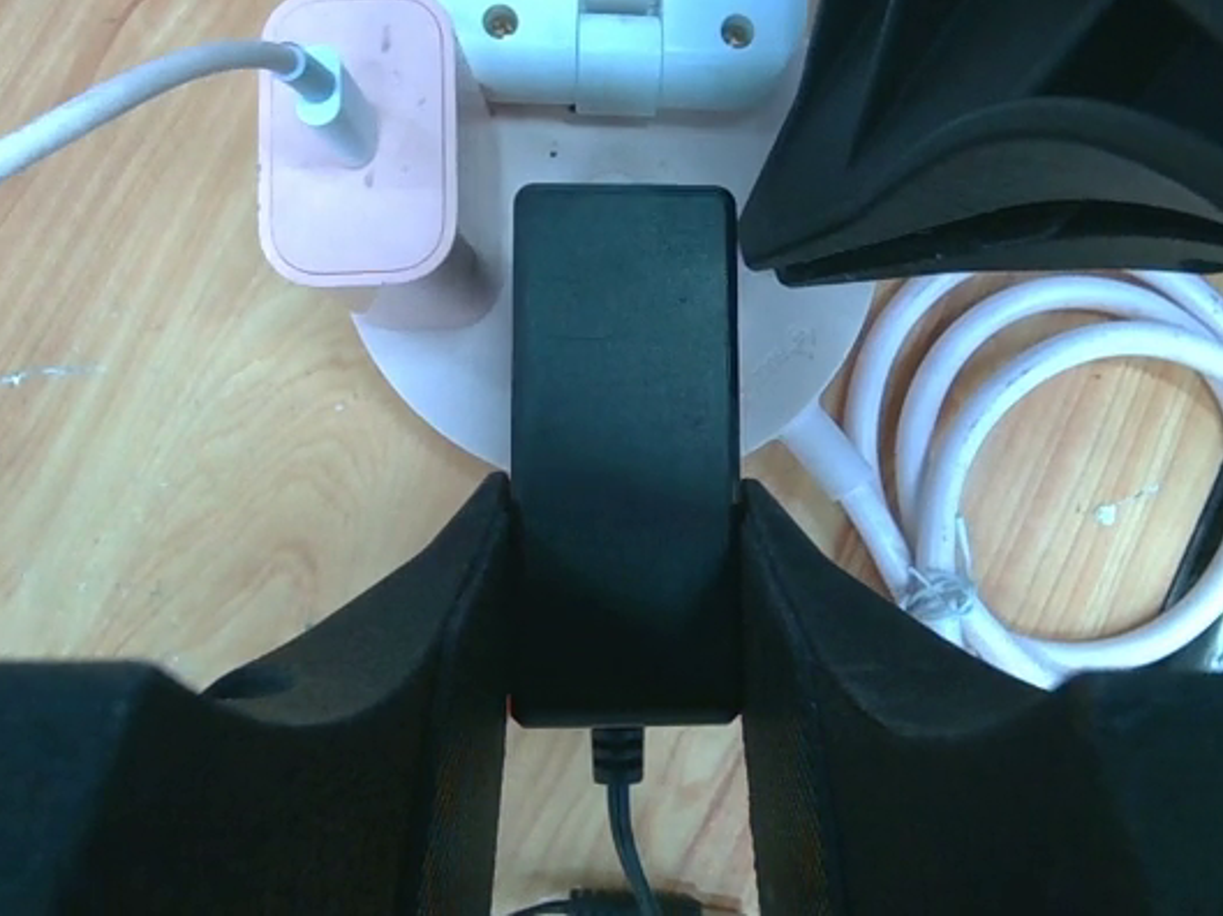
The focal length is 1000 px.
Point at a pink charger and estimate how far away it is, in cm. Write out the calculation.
Location: (359, 116)
Edge pixels: (259, 164), (462, 154)
Apparent size = sqrt((462 - 259)^2 + (164 - 154)^2) = 203 px
True size: about 2.7 cm
Depth = focal length * true size / apparent size = 1000 * 2.7 / 203 = 13.3 cm
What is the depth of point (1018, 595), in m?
0.21
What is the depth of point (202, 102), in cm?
20.8
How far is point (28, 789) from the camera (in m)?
0.03
